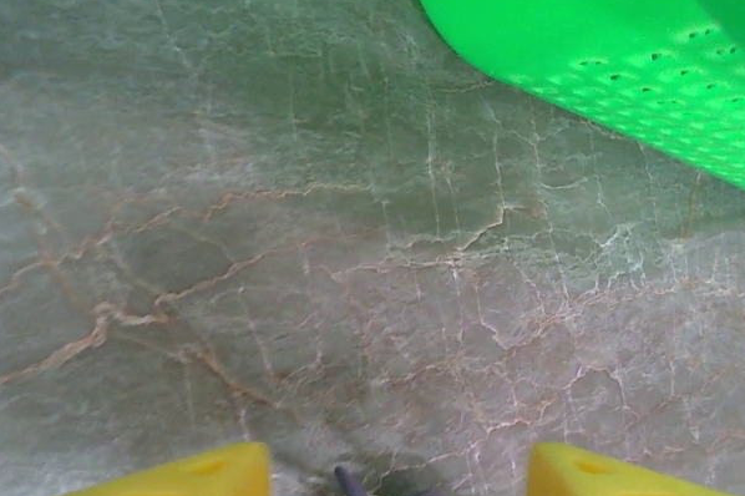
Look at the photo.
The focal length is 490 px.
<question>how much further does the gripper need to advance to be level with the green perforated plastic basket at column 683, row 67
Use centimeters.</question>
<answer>2.3 centimeters</answer>
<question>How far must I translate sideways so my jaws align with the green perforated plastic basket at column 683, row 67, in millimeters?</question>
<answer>49 millimeters to the right</answer>
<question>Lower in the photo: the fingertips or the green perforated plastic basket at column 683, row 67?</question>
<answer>the fingertips</answer>
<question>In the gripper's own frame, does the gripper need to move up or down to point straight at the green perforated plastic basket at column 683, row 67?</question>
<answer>up</answer>
